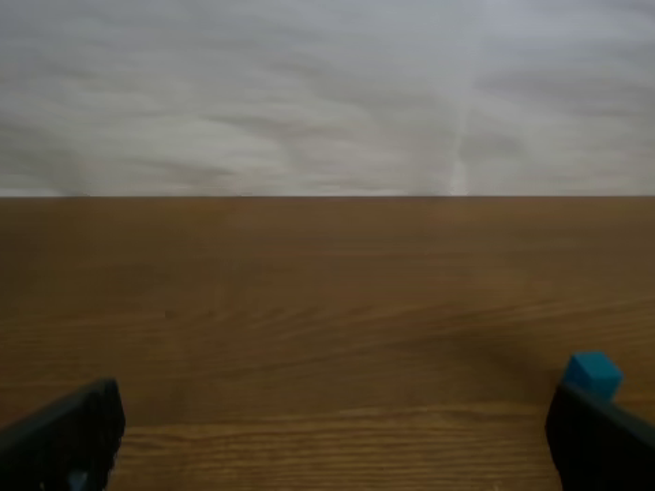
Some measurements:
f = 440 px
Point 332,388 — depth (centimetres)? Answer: 33.0
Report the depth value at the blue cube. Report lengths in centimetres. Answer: 31.8
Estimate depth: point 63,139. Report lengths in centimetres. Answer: 57.5
